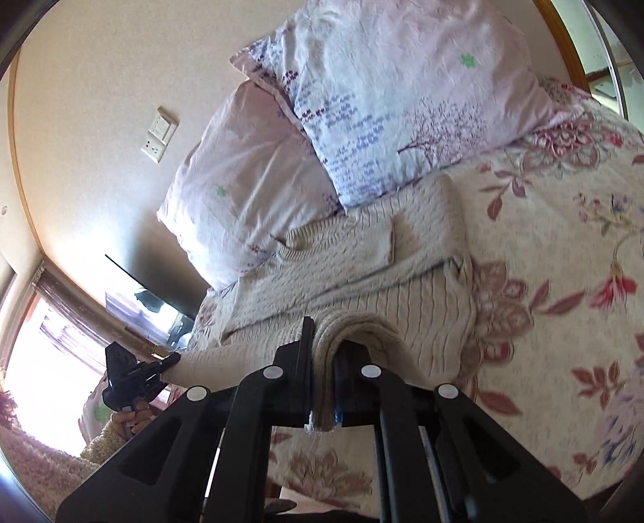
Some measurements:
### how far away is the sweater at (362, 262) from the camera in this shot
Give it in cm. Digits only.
33

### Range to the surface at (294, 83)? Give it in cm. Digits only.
35

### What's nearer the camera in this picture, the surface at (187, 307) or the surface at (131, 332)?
surface at (187, 307)

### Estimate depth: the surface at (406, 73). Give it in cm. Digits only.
25

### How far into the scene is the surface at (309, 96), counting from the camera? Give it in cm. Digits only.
35

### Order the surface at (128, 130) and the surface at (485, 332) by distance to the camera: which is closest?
surface at (485, 332)

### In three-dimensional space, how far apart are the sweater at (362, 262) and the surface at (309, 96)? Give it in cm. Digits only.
29

